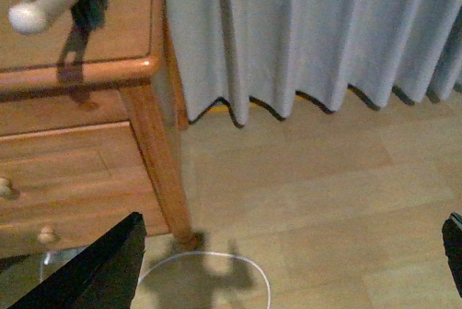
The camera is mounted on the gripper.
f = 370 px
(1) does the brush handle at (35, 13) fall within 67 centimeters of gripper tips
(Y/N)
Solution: Y
